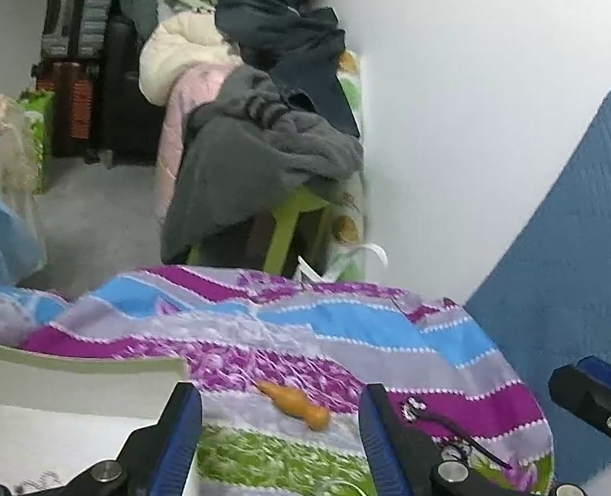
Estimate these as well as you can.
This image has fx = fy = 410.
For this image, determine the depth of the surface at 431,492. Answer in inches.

Approximately 2.7 in.

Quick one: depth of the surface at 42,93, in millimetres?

Approximately 1149 mm.

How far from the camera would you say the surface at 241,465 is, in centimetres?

Approximately 35.3 cm.

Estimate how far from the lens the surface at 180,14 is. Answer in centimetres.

Approximately 116.1 cm.

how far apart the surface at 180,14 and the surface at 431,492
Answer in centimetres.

Approximately 143.7 cm.

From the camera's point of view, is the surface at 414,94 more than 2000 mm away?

No.

